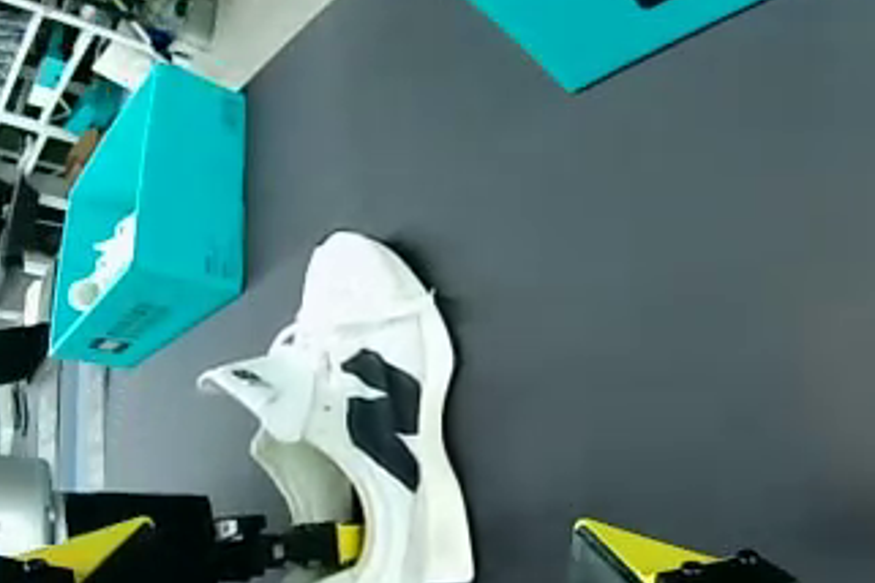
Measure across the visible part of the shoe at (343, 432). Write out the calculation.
Real span ~ 13.7 cm
Edge pixels: (261, 466), (445, 391)
Span in pixels = sqrt((445 - 261)**2 + (466 - 391)**2) = 199 px
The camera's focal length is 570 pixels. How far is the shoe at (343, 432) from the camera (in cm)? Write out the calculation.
Depth = focal length * real span / span in pixels = 570 * 13.7 / 199 = 39.2 cm
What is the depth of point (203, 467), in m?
0.650
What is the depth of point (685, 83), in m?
0.303
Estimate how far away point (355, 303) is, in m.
0.410
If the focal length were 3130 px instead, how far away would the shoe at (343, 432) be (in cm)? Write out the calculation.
Depth = focal length * real span / span in pixels = 3130 * 13.7 / 199 = 215.5 cm
